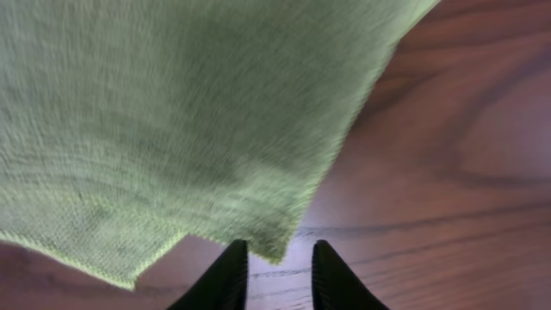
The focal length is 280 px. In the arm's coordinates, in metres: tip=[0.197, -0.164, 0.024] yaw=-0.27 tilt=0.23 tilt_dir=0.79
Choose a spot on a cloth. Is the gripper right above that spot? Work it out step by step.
Cloth: pixel (181, 102)
Going straight down, the gripper lands at: (266, 207)
Error right in the picture: about -0.035 m
Error up in the picture: about 0.048 m
Picture right, in the arm's axes = (cos(yaw), sin(yaw)) = (cos(-0.27), sin(-0.27)) = (0.964, -0.267)
Picture up, in the arm's axes = (-sin(yaw), cos(yaw)) = (0.267, 0.964)
Move = error right * picture right + error up * picture up = -0.035 * (0.964, -0.267) + 0.048 * (0.267, 0.964) = (-0.021, 0.056) m
Goal = tip + move = (0.197, -0.164) + (-0.021, 0.056) = (0.176, -0.108) m
Length of the move = sqrt((-0.021)^2 + 0.056^2) = 0.060 m
Lined up (within 0.02 m)? 0.060 >= 0.02, so no
